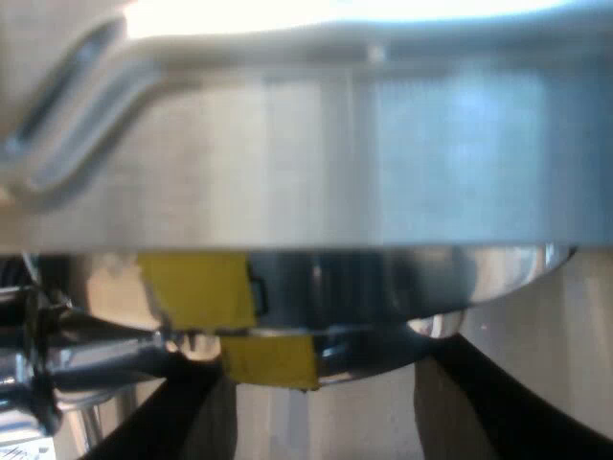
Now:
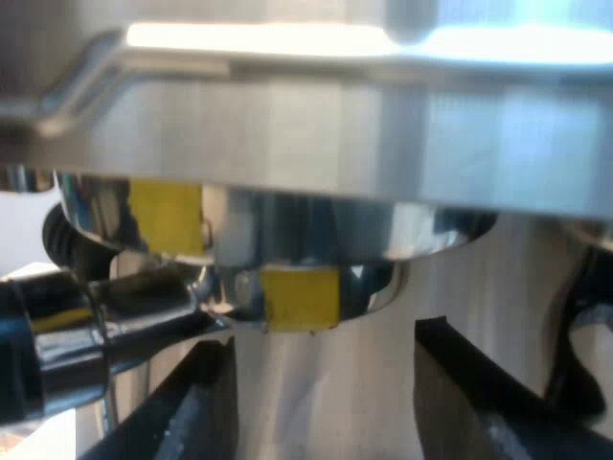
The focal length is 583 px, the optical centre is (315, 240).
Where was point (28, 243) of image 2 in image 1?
out of view
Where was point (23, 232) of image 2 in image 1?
out of view
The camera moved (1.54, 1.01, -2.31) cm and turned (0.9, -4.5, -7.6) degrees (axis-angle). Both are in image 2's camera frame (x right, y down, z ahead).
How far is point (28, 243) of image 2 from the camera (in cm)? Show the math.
In image 1: out of view, so can't triangulate
Depth ≈ 90.3 cm
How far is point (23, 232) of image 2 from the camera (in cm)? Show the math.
In image 1: out of view, so can't triangulate
Depth ≈ 90.5 cm
